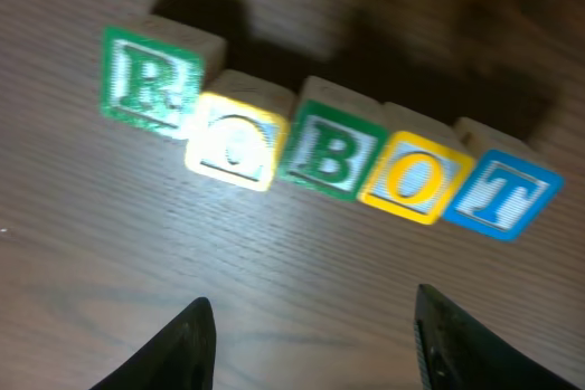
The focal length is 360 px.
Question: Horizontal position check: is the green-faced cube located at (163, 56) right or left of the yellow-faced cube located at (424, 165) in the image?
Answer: left

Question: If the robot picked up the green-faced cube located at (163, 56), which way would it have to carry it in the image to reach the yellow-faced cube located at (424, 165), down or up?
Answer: down

